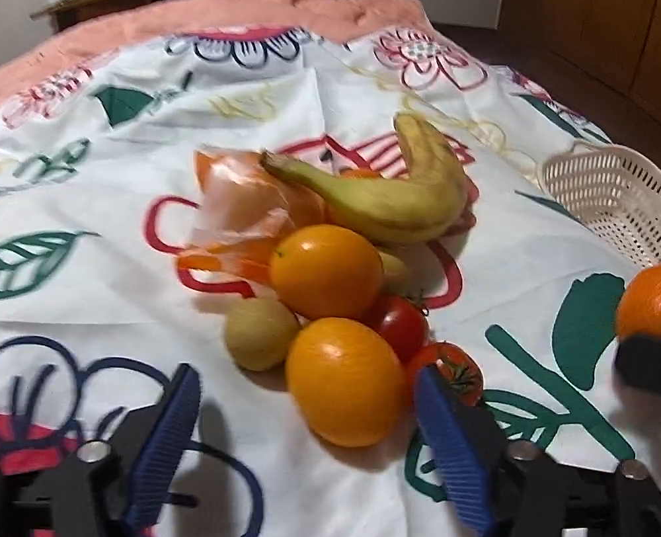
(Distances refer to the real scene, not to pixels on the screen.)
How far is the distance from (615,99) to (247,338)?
7.270 ft

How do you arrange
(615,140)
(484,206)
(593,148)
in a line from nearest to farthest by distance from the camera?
(484,206), (593,148), (615,140)

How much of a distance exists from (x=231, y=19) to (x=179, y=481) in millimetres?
854

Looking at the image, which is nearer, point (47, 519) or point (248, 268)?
point (47, 519)

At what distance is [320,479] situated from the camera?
11.7cm

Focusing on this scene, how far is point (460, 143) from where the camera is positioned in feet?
0.850

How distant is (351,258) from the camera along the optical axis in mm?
146

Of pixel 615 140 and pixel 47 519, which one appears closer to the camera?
pixel 47 519

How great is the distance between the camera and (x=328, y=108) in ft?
0.970

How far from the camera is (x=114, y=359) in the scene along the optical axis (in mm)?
129

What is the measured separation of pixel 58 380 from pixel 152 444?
0.073 meters

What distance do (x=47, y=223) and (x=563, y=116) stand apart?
2.200 feet

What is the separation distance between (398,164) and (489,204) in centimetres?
6.6

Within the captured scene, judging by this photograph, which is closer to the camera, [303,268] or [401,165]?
[303,268]

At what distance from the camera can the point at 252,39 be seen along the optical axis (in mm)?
449

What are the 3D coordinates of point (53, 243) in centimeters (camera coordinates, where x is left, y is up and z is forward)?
(12.8, 1.2, 15.7)

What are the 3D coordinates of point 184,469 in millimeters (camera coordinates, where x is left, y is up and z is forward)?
(44, -62, 109)

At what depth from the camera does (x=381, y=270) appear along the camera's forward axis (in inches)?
6.14

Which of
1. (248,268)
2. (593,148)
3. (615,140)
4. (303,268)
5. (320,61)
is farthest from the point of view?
(615,140)

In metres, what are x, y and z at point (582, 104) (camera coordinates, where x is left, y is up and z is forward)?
(-1.398, 0.895, 1.790)

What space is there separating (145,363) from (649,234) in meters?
0.448

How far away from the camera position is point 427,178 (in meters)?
0.182

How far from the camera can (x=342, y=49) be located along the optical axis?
0.512 metres
